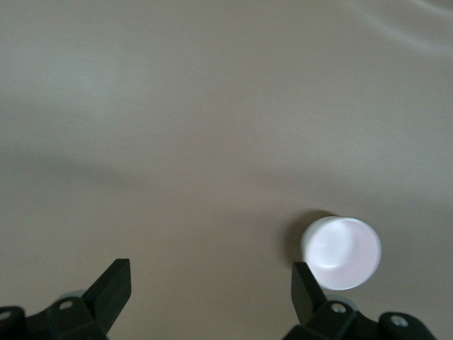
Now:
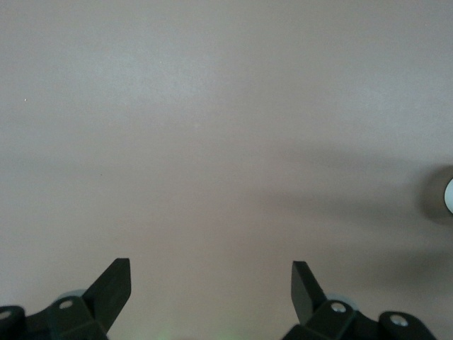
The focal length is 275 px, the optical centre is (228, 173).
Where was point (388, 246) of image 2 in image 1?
[238, 297]
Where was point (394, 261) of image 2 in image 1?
[245, 314]
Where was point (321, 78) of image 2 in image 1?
[167, 89]
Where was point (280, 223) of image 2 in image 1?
[110, 259]
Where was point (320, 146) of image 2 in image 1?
[162, 171]
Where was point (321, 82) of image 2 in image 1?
[166, 94]
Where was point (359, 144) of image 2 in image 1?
[208, 173]
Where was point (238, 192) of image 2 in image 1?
[58, 216]
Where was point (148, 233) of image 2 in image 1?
out of view
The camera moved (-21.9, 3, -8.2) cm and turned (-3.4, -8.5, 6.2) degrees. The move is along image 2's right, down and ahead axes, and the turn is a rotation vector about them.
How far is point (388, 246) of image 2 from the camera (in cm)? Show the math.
Same point in image 1: (238, 297)
Lens distortion: small
With the camera's turn undone = (238, 297) rotated by (3.4, 8.5, -6.2) degrees = (291, 276)
Shift in x = 291 - 388 = -97 px
Pixels from centre = 291 - 228 = 63 px
Depth = (focal length * move right - pixels from centre * move ahead) / shift = (275 * (-21.9) - 63 * (-8.2)) / (-97) = (-6022.5 - (-516.6)) / (-97) = -5505.9 / (-97) = 56.8 cm
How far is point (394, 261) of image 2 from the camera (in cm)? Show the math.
Same point in image 1: (245, 314)
Lens distortion: small
With the camera's turn undone = (245, 314) rotated by (3.4, 8.5, -6.2) degrees = (300, 292)
Shift in x = 300 - 394 = -94 px
Pixels from centre = 300 - 228 = 72 px
Depth = (focal length * move right - pixels from centre * move ahead) / shift = (275 * (-21.9) - 72 * (-8.2)) / (-94) = (-6022.5 - (-590.4)) / (-94) = -5432.1 / (-94) = 57.8 cm
